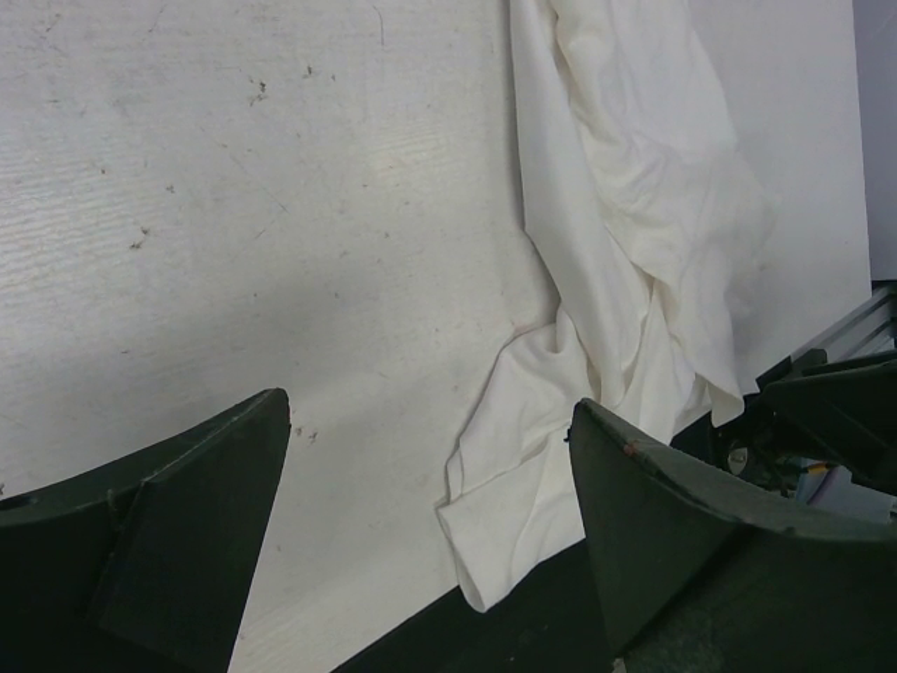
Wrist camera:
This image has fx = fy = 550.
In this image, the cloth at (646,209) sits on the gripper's right.
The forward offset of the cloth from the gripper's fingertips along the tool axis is 0.19 metres.
